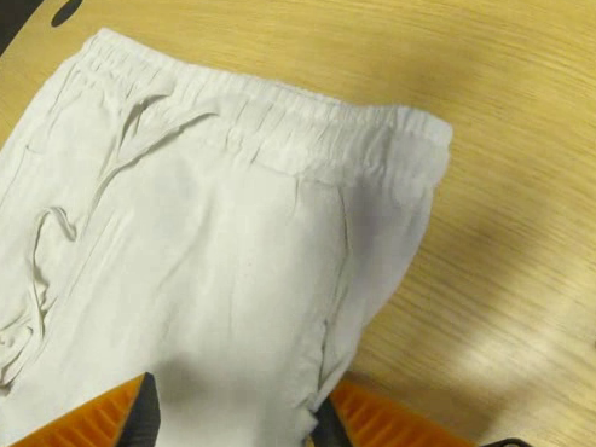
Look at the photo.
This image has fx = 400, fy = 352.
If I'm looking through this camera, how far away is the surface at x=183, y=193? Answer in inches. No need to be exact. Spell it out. seven inches
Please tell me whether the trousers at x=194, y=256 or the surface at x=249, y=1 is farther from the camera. the surface at x=249, y=1
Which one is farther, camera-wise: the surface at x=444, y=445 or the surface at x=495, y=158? the surface at x=495, y=158
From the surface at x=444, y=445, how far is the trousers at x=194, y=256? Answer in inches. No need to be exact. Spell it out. six inches
